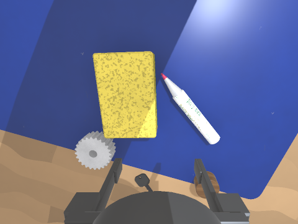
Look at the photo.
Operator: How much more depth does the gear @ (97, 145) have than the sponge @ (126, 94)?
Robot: 1.7 inches.
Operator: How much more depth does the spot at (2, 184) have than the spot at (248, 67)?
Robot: 4.2 inches.
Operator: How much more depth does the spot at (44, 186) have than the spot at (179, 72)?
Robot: 3.3 inches.
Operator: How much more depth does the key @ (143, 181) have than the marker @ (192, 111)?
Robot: 2.4 inches.
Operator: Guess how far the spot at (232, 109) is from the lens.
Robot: 9.1 inches.
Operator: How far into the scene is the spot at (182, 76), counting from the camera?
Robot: 8.9 inches.
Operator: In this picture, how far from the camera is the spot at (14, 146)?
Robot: 11.4 inches.
